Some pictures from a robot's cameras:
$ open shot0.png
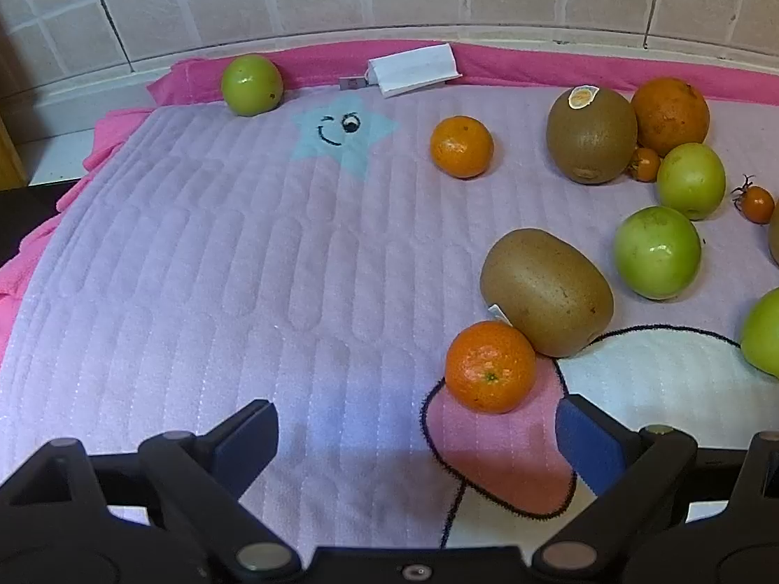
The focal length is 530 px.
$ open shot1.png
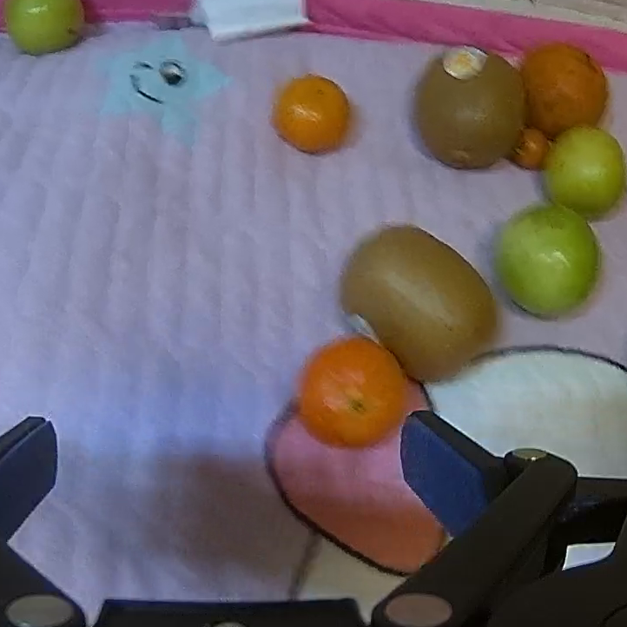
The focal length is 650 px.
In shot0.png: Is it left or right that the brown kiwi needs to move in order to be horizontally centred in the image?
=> left
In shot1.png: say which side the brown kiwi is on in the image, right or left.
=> right
